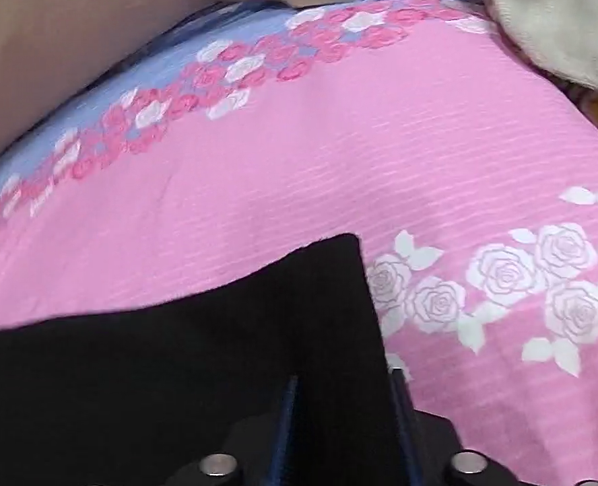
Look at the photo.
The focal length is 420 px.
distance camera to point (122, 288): 0.210 m
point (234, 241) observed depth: 0.201 m
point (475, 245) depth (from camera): 0.153 m
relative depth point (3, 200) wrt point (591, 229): 0.273 m
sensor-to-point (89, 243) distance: 0.254 m
